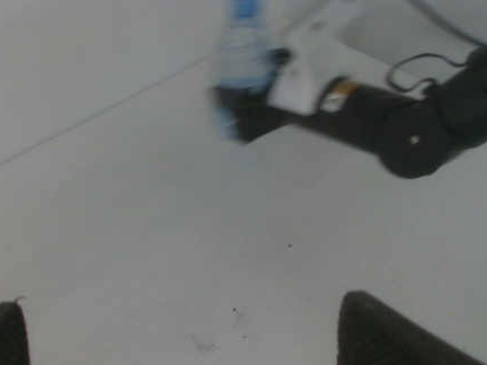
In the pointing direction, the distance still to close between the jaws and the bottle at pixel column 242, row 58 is 41.1 cm.
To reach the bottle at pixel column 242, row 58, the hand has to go right.
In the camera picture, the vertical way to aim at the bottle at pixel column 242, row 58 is up.
